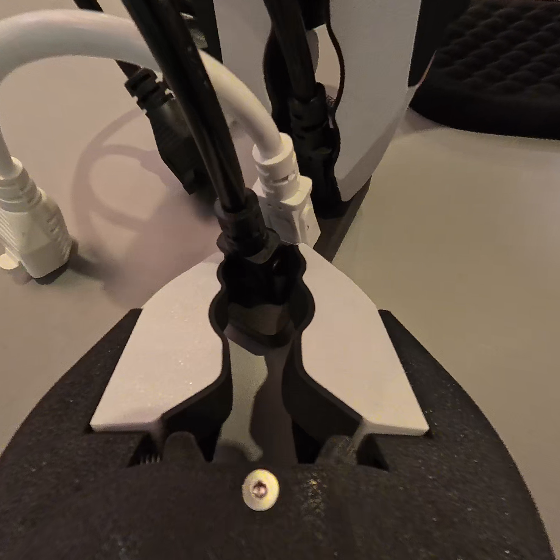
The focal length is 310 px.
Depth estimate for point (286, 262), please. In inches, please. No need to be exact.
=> 5
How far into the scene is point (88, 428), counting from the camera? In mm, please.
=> 60
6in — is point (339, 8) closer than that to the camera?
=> yes
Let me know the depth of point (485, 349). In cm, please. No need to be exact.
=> 16
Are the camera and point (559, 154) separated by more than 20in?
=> no
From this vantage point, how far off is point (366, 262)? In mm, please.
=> 178
